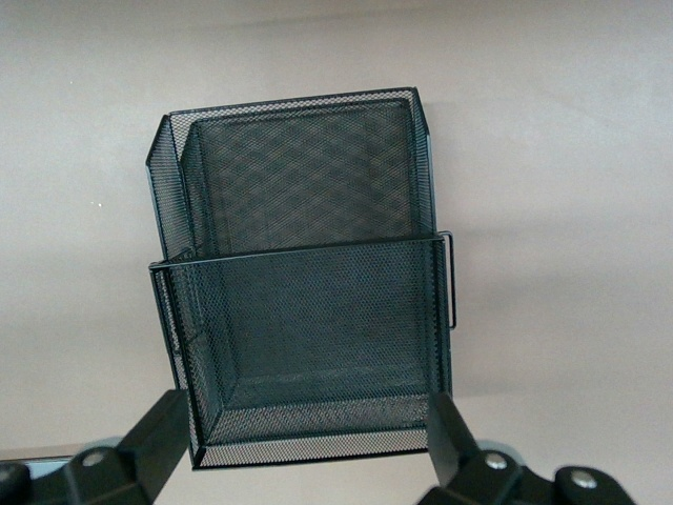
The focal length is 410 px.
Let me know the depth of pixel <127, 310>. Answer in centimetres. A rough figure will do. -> 51
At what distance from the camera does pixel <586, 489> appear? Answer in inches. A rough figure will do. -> 4
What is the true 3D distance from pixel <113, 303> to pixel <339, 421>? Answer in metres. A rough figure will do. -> 0.32
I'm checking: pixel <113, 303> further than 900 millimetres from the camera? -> No
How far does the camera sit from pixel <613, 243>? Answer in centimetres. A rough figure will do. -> 48
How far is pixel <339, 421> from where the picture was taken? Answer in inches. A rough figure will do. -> 17
